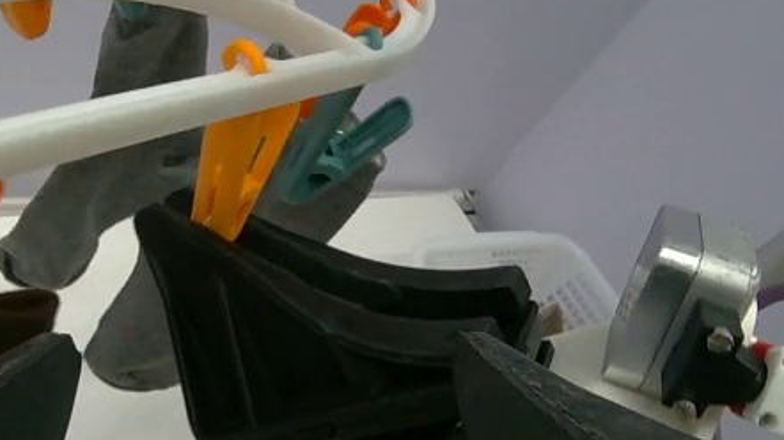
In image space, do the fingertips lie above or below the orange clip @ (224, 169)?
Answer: below
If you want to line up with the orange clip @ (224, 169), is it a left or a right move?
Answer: left
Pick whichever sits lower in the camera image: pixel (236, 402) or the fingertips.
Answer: pixel (236, 402)
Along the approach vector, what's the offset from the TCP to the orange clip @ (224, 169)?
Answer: about 7.1cm
